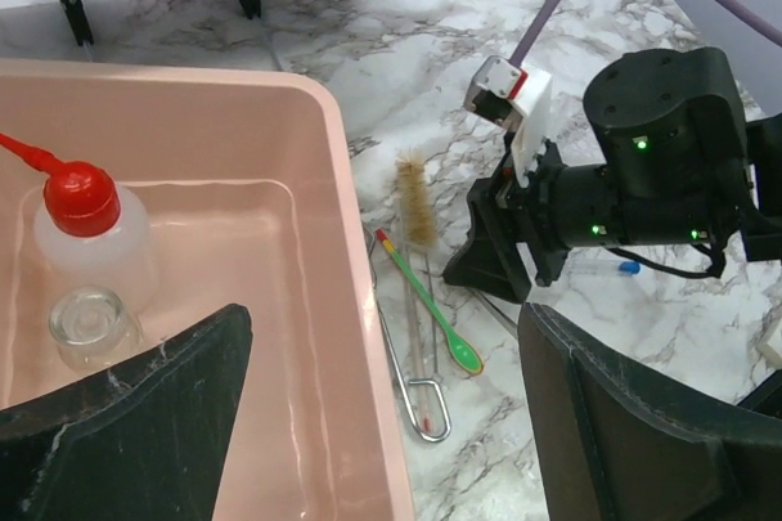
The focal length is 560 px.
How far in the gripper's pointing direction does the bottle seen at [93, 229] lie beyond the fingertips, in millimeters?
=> 114 mm.
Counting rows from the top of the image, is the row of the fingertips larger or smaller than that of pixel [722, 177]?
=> Larger.
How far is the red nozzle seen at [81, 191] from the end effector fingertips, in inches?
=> 8.1 in.
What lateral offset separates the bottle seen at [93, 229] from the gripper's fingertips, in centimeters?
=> Left 16.1 cm.
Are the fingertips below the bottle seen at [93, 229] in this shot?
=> Yes.
